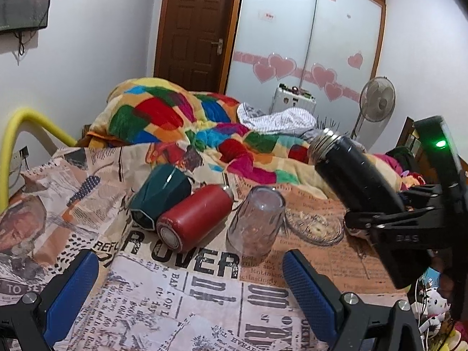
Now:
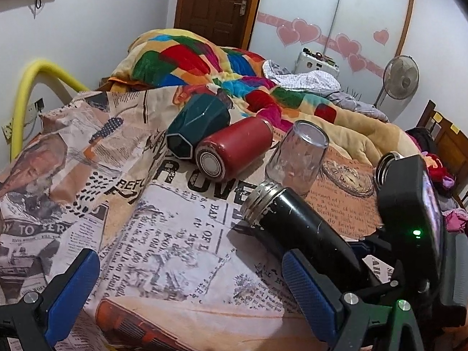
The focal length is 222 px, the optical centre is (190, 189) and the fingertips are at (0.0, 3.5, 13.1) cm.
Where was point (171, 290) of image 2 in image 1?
[136, 349]
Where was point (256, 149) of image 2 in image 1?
[215, 217]
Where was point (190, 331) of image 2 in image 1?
out of view
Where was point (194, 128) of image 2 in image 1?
[153, 203]
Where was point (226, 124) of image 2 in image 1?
[188, 193]
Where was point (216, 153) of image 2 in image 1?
[172, 230]
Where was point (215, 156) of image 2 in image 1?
[172, 232]
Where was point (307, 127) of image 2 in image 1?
[262, 193]
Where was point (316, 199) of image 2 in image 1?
[277, 258]
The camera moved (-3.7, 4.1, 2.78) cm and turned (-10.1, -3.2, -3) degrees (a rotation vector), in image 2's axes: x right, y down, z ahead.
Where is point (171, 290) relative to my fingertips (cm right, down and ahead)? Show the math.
In image 1: (136, 349)
Lens distortion: too large to triangulate
Estimated depth ≈ 19.1 cm
Right of the camera ≈ -1.8 cm
Down from the camera ≈ 9.4 cm
From the fingertips = (right, down, depth) - fingertips = (-1.8, 9.4, 19.1) - (0.0, 3.5, 13.1) = (-1.8, 5.9, 6.0) cm
Between the fingers? no
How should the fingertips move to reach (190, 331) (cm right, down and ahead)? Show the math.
In image 1: out of view, so can't triangulate
Estimated depth ≈ 16.5 cm
Right of the camera ≈ 0.0 cm
Down from the camera ≈ 12.5 cm
From the fingertips = (right, down, depth) - fingertips = (0.0, 12.5, 16.5) - (0.0, 3.5, 13.1) = (0.0, 9.0, 3.4) cm
Between the fingers? no
